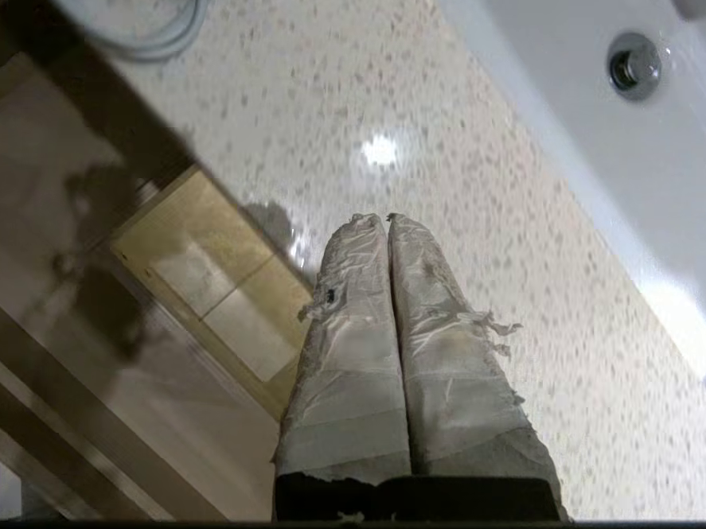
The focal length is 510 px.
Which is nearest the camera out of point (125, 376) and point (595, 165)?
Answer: Point (595, 165), by the look of it.
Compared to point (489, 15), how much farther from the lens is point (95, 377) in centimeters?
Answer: Point (95, 377) is 29.1 cm farther back.
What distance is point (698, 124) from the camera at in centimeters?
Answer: 43.8 cm or so.
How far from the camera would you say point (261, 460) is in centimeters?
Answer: It's about 76.3 cm away.
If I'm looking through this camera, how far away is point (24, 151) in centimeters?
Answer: I'd say 61.9 cm.
